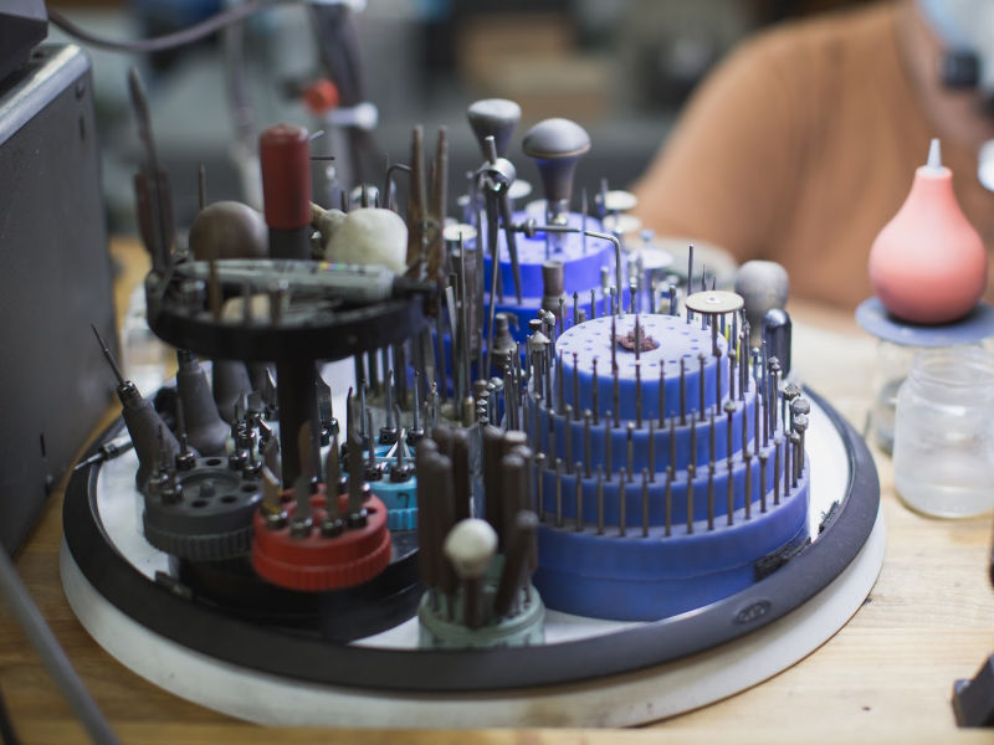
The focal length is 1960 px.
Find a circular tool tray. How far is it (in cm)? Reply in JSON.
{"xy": [478, 676], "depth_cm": 77.5}
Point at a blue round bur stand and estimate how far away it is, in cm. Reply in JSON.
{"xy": [682, 481], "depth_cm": 81.6}
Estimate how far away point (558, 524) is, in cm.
82.0
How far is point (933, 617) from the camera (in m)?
0.859
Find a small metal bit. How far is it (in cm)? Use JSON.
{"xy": [690, 278], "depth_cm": 91.7}
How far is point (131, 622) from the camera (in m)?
0.817
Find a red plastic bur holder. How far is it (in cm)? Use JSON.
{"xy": [322, 549], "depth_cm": 77.9}
